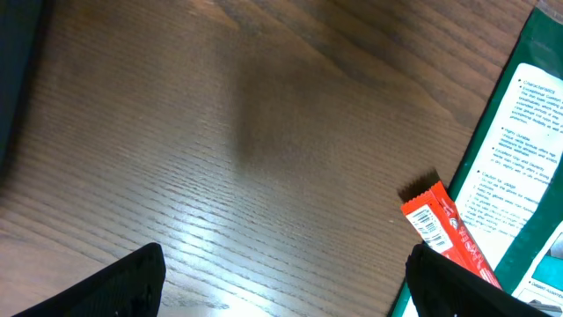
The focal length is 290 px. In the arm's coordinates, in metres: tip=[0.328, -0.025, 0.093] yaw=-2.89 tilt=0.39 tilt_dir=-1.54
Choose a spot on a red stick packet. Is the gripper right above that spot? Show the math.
Red stick packet: pixel (431, 212)
Spot straight below the gripper: (269, 196)
Error right in the picture ≈ 0.109 m
Error up in the picture ≈ -0.007 m
Picture right, in the arm's axes = (cos(yaw), sin(yaw)) = (cos(-2.89), sin(-2.89)) = (-0.969, -0.249)
Picture up, in the arm's axes = (-sin(yaw), cos(yaw)) = (0.249, -0.969)
Move = error right × picture right + error up × picture up = 0.109 × (-0.969, -0.249) + (-0.007) × (0.249, -0.969) = (-0.107, -0.020) m
Target = tip + move = (0.328, -0.025) + (-0.107, -0.020) = (0.221, -0.045) m
Distance to move = √((-0.107)² + (-0.020)²) = 0.109 m
Lined up (within 0.02 m)? 0.109 ≥ 0.02, so no
